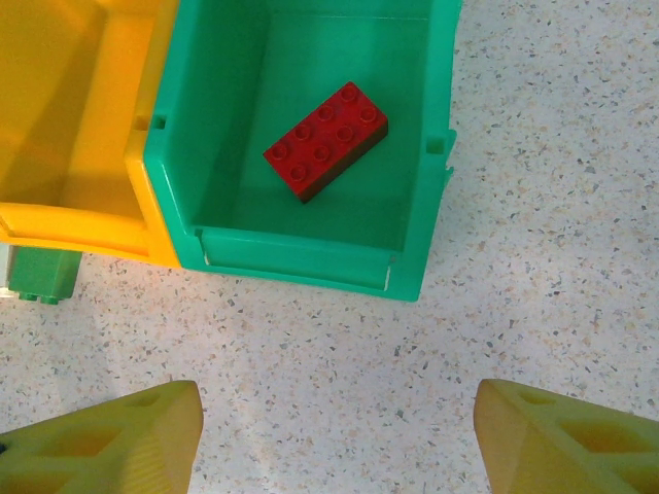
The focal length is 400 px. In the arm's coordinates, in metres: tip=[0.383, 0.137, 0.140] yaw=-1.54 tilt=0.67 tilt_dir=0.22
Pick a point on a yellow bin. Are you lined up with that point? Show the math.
Yellow bin: pixel (82, 221)
Spot straight below the gripper: (371, 362)
Offset right in the image: about -0.139 m
Offset up in the image: about 0.071 m
Image right, in the arm's axes = (cos(yaw), sin(yaw)) = (cos(-1.54), sin(-1.54)) = (0.031, -1.000)
Image up, in the arm's axes = (-sin(yaw), cos(yaw)) = (1.000, 0.031)
Move = offset right * image right + offset up * image up = -0.139 * (0.031, -1.000) + 0.071 * (1.000, 0.031) = (0.067, 0.141) m
New position = tip + move = (0.383, 0.137) + (0.067, 0.141) = (0.450, 0.278) m
Distance to move = sqrt(0.067^2 + 0.141^2) = 0.156 m
Lined up (within 0.02 m)? 0.156 >= 0.02, so no
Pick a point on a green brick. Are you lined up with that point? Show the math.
Green brick: pixel (41, 273)
Spot straight below the gripper: (371, 362)
Offset right in the image: about -0.194 m
Offset up in the image: about 0.053 m
Image right, in the arm's axes = (cos(yaw), sin(yaw)) = (cos(-1.54), sin(-1.54)) = (0.031, -1.000)
Image up, in the arm's axes = (-sin(yaw), cos(yaw)) = (1.000, 0.031)
Move = offset right * image right + offset up * image up = -0.194 * (0.031, -1.000) + 0.053 * (1.000, 0.031) = (0.047, 0.196) m
New position = tip + move = (0.383, 0.137) + (0.047, 0.196) = (0.430, 0.333) m
Distance to move = sqrt(0.047^2 + 0.196^2) = 0.202 m
Lined up (within 0.02 m)? 0.202 >= 0.02, so no
